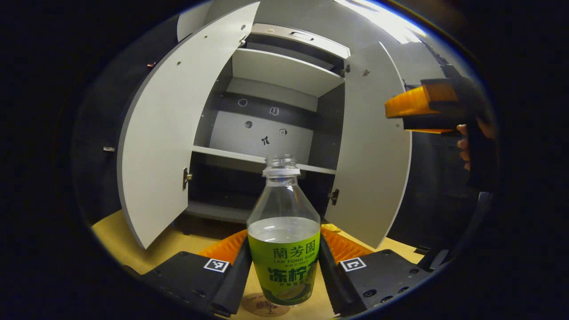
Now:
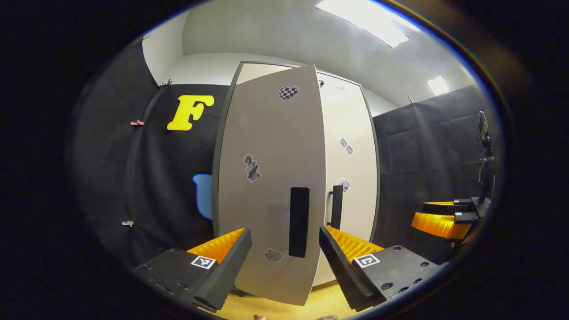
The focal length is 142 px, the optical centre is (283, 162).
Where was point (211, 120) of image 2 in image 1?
hidden
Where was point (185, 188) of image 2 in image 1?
hidden
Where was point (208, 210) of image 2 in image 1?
hidden
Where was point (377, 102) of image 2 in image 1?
hidden
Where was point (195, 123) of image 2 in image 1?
hidden
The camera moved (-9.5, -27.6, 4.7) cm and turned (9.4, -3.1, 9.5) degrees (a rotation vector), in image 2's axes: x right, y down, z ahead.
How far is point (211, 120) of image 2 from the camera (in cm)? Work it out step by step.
In image 1: hidden, so can't triangulate
Estimated depth ≈ 82.6 cm
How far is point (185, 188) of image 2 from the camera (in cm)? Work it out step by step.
In image 1: hidden, so can't triangulate
Estimated depth ≈ 71.2 cm
